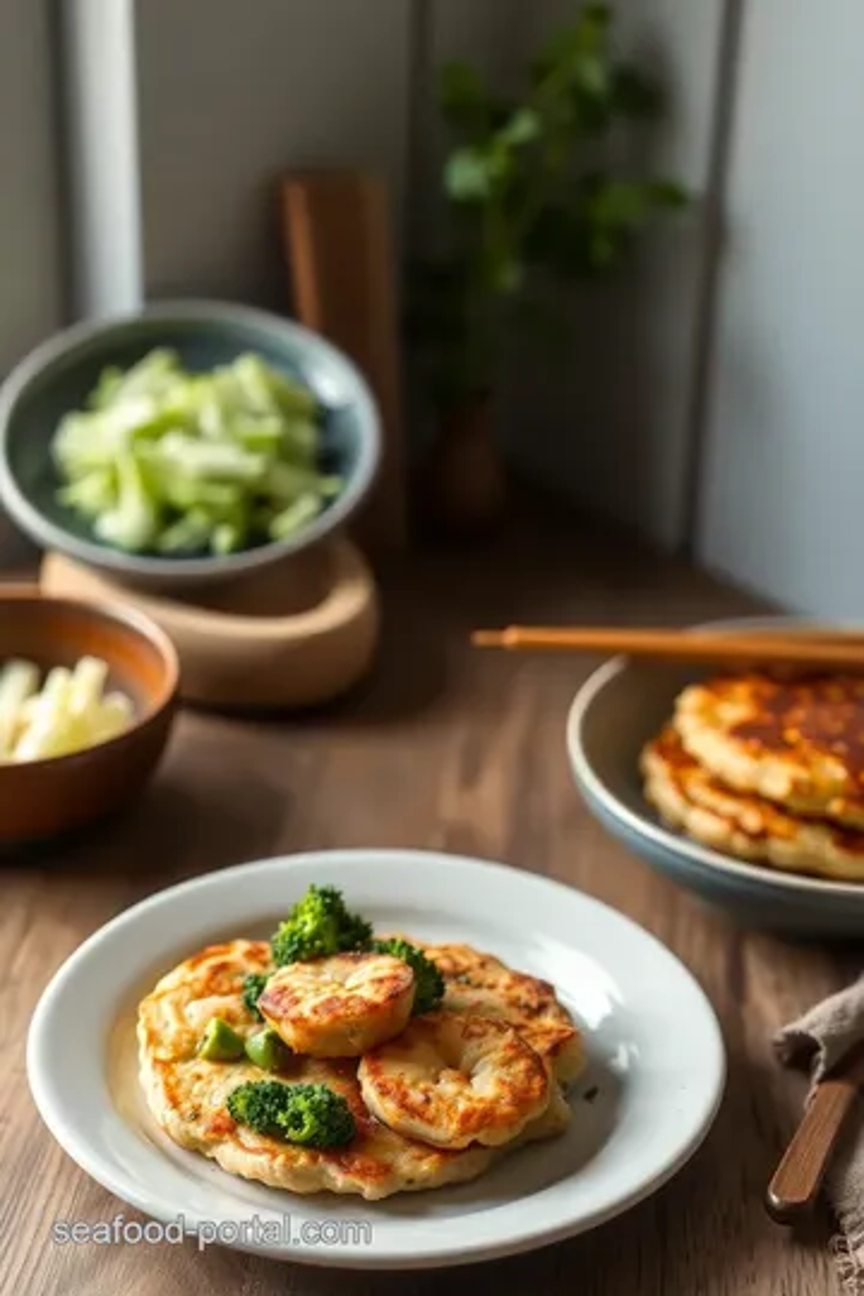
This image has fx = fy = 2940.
**Find the distance between the green broccoli piece located at (294, 1112) and the camera. Use feet. Just the number.**
3.4

**Give your best guess for how wide the golden brown pancake located at (272, 1158) is. Use feet. Just the number.**
0.4

**Depth reading at the wooden stand located at (258, 627)? Use feet. Just the number.**
4.6

**which is bigger between the wooden stand located at (258, 627) and the terracotta pot located at (464, 474)**
wooden stand

**Say which is nearer to the lens: the terracotta pot located at (464, 474) or the golden brown pancake located at (272, 1158).**
golden brown pancake

